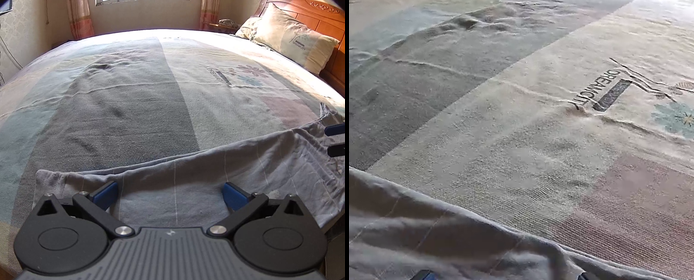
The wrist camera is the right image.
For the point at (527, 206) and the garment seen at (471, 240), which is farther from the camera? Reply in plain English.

Comparing the garment seen at (471, 240) and the point at (527, 206), the more distant object is the point at (527, 206).

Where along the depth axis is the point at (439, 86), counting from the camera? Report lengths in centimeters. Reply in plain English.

The depth of the point at (439, 86) is 40 cm.

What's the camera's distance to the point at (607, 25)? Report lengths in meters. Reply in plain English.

From where the picture was taken, the point at (607, 25) is about 0.54 m away.

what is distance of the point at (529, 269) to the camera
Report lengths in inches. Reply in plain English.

The depth of the point at (529, 269) is 8 in.

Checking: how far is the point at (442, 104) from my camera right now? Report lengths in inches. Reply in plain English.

The point at (442, 104) is at a depth of 14 in.

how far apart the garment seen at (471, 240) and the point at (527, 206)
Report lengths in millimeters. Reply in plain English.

A string stretched from the garment seen at (471, 240) to the point at (527, 206) would measure 50 mm.

